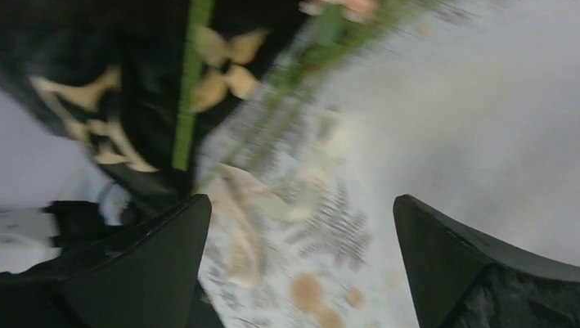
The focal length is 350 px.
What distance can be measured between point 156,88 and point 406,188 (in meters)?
0.30

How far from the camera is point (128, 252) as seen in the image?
0.284ft

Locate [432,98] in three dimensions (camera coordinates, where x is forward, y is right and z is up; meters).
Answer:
(0.342, 0.141, 0.065)

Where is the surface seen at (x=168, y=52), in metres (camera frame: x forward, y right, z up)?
(0.395, -0.134, 0.124)

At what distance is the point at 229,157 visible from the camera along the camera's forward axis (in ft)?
1.58

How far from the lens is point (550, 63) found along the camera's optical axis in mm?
290

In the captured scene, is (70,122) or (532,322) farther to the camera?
(70,122)

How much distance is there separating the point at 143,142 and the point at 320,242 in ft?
0.79

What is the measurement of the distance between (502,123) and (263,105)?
0.911 ft

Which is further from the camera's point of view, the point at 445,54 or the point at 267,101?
the point at 267,101

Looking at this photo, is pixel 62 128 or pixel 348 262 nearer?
pixel 348 262

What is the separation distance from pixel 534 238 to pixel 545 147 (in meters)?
0.07

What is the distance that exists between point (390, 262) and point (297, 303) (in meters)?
0.12

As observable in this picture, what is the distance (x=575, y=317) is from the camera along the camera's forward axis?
5.0 centimetres

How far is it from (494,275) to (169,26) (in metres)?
0.40

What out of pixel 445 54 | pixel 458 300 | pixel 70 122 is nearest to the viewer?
pixel 458 300

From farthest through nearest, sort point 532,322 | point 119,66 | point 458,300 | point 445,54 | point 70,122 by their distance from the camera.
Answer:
point 70,122
point 119,66
point 445,54
point 458,300
point 532,322

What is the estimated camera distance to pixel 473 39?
33.1cm

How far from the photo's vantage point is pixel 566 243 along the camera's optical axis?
26.1 cm

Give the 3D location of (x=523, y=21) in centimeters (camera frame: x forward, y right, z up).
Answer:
(30.9, 21.3, 13.0)

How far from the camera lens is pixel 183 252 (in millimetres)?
121

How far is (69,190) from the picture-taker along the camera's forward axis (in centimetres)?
70.6

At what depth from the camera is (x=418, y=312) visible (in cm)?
12.2
